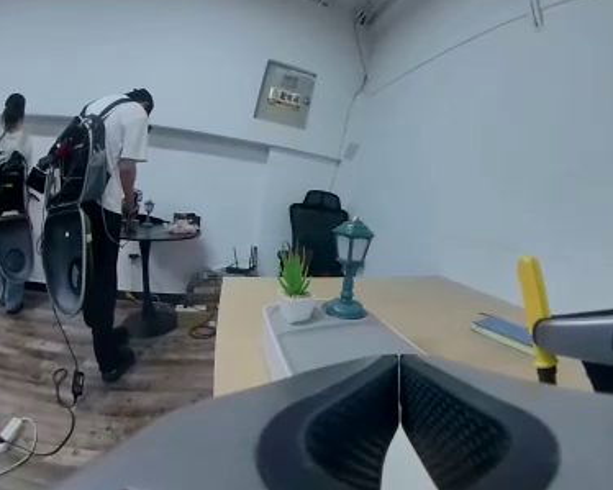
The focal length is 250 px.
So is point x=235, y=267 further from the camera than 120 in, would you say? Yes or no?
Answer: no
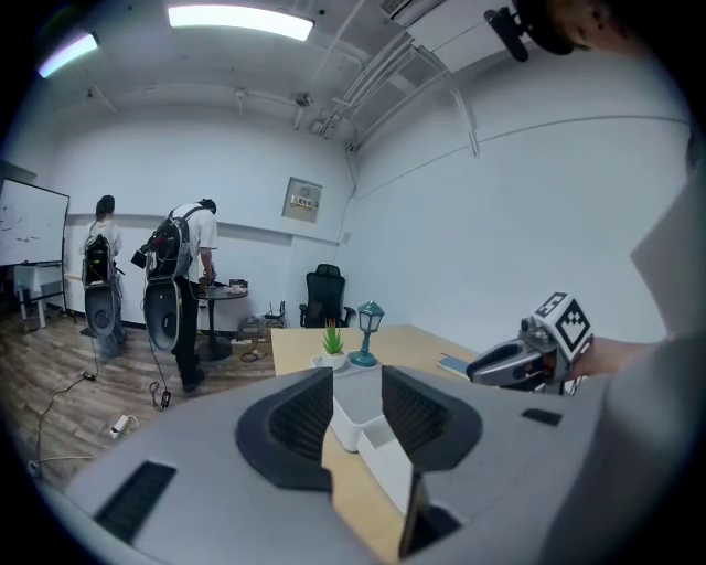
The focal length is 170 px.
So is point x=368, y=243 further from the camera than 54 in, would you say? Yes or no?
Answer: yes
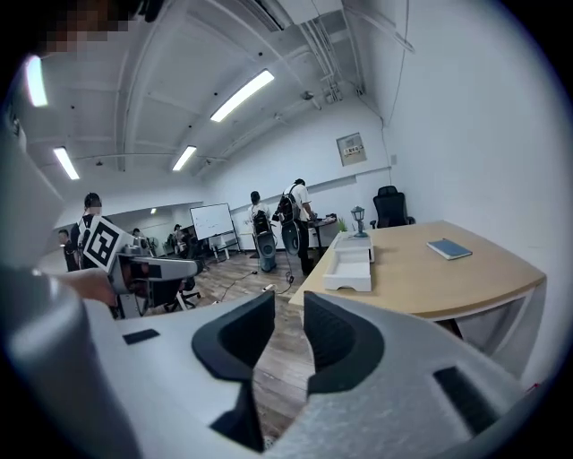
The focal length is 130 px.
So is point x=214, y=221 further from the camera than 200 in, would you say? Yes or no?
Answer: no
